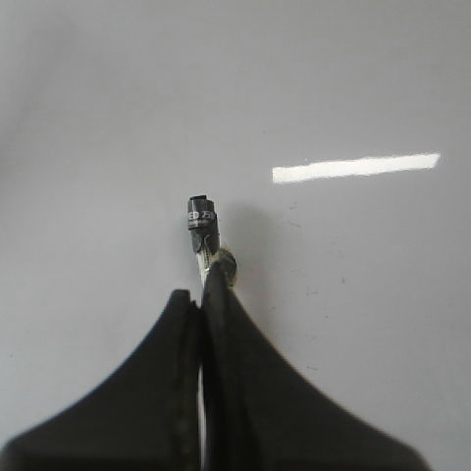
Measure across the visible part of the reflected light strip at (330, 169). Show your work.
True size ≈ 12.2 cm
Endpoints: (272, 175), (438, 159)
Size in pixels = √((438 − 272)² + (175 − 159)²) = 167 px
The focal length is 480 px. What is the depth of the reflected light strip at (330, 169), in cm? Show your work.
Depth = focal length × true size ÷ size in pixels = 480 × 12.2 ÷ 167 = 35.1 cm
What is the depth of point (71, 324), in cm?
39.2
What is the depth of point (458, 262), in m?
0.357
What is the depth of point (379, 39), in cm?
36.4
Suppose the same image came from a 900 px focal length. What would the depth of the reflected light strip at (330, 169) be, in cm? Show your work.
Depth = focal length × true size ÷ size in pixels = 900 × 12.2 ÷ 167 = 65.7 cm
